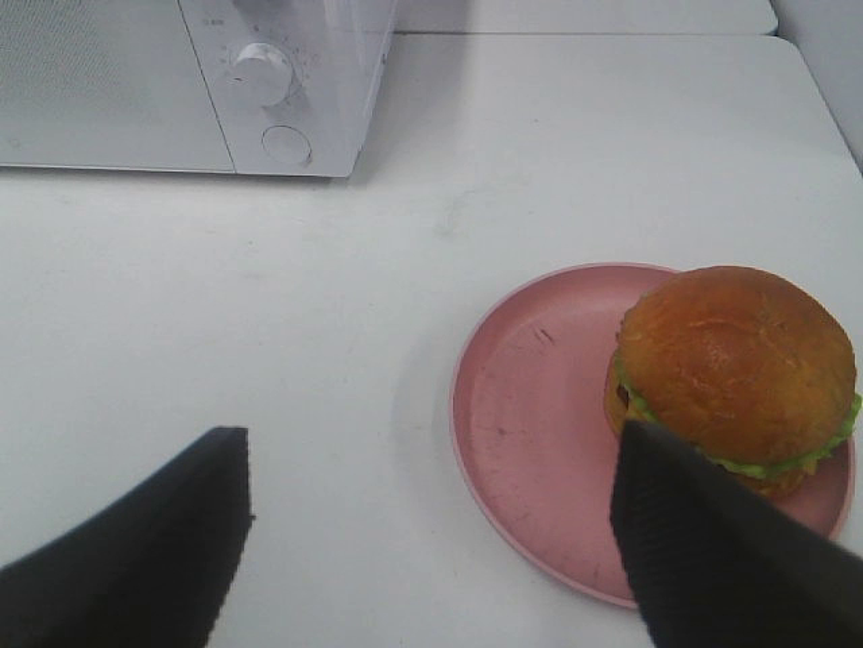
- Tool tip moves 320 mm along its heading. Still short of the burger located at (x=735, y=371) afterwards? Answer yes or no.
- no
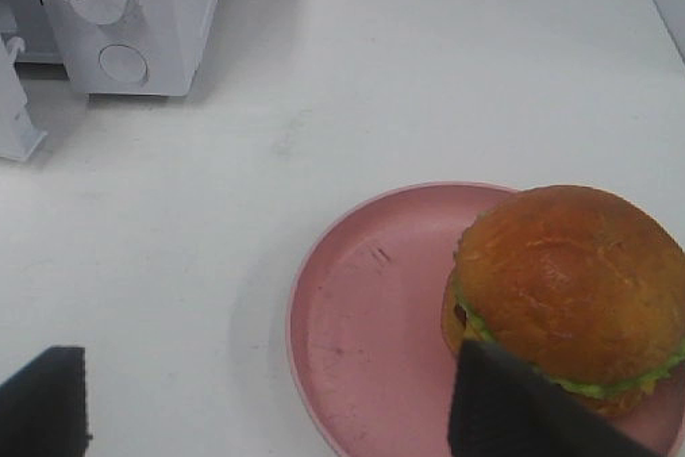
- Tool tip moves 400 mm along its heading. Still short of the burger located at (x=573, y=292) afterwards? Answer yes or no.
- no
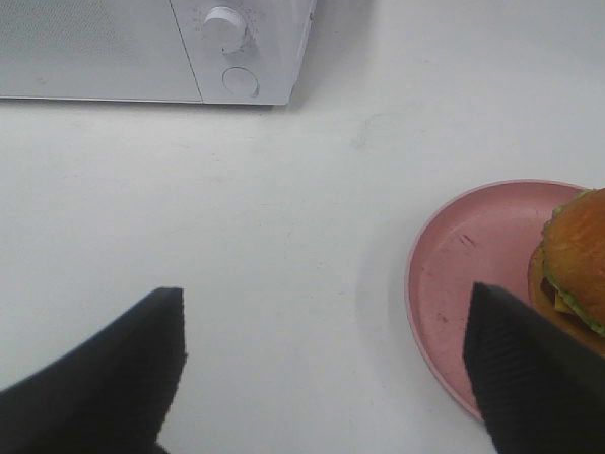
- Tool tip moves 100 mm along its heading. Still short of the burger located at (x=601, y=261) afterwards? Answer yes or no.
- yes
